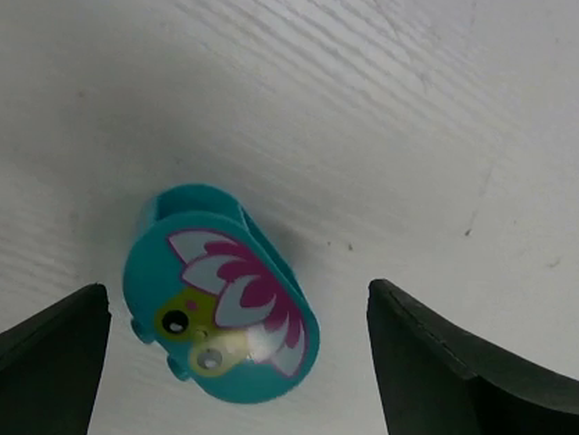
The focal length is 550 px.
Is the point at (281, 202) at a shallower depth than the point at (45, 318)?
No.
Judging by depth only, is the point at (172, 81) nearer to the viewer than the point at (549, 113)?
Yes.
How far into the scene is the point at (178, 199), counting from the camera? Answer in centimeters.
Maybe 16.4 cm.
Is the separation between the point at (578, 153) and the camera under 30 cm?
Yes.
